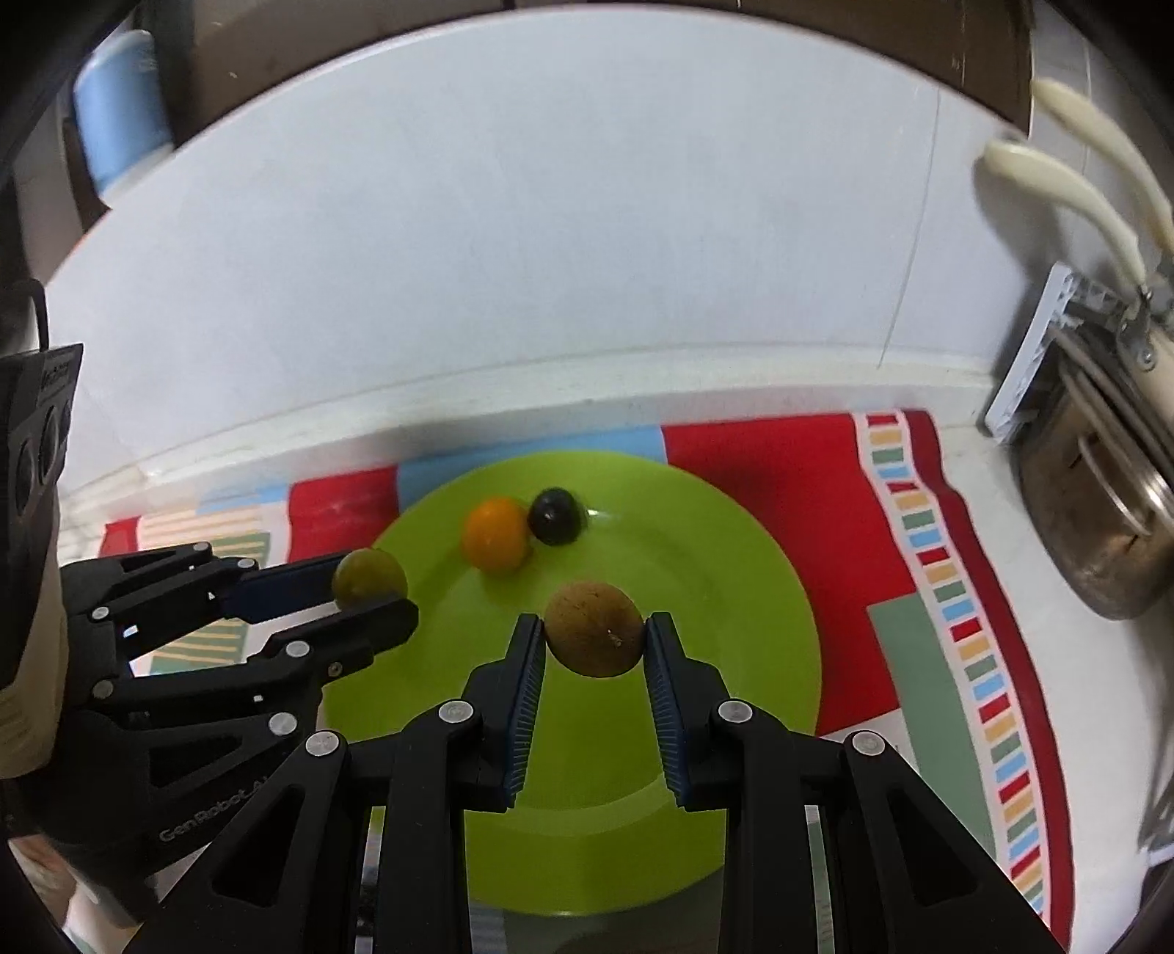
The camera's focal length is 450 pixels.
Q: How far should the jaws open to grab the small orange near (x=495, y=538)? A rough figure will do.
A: 33 mm
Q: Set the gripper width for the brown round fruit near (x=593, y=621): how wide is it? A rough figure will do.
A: 25 mm
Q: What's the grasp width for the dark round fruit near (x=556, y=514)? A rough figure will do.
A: 28 mm
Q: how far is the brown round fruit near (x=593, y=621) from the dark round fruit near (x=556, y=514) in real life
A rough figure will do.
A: 105 mm
